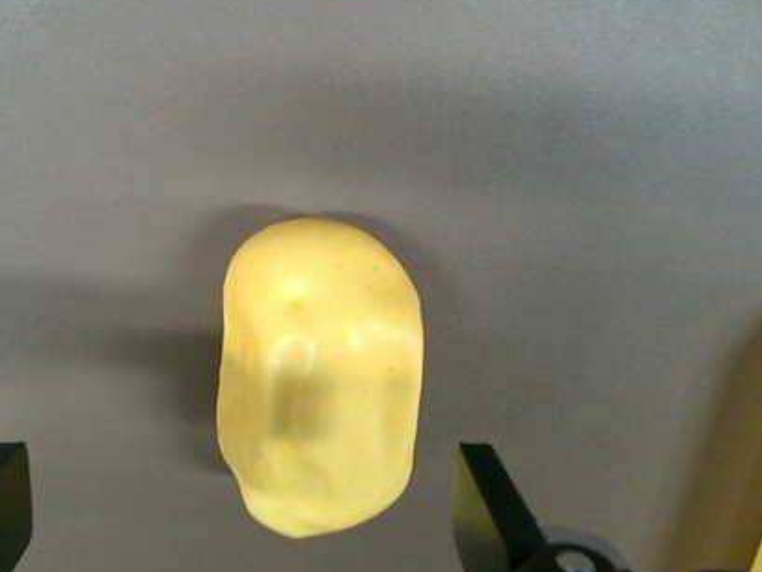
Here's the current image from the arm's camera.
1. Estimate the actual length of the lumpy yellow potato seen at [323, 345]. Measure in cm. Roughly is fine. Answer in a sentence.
In real life, the lumpy yellow potato seen at [323, 345] is about 8 centimeters long.
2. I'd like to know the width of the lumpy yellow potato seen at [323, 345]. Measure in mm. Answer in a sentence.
The lumpy yellow potato seen at [323, 345] measures 54 millimeters across.
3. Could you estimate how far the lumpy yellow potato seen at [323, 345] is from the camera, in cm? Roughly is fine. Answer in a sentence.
From the viewpoint of this photo, the lumpy yellow potato seen at [323, 345] is 17 centimeters away.
